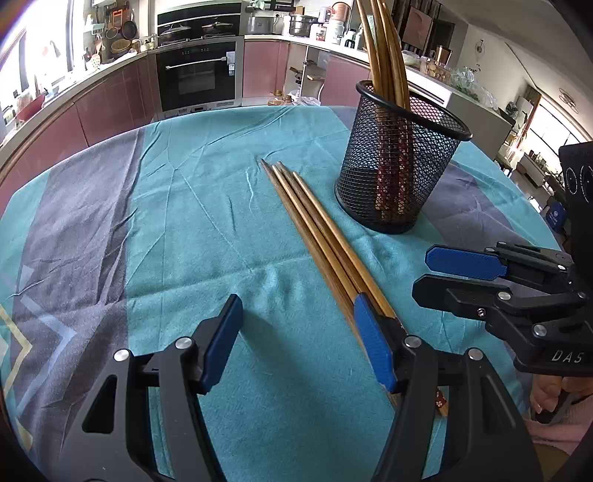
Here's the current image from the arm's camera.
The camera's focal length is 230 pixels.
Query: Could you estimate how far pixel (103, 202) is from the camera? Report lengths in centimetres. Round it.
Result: Its depth is about 15 cm.
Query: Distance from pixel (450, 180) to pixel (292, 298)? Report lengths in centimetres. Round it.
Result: They're about 26 cm apart.
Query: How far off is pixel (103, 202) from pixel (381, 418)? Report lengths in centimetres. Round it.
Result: I'd say 27 cm.
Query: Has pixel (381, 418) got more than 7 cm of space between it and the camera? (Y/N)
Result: Y
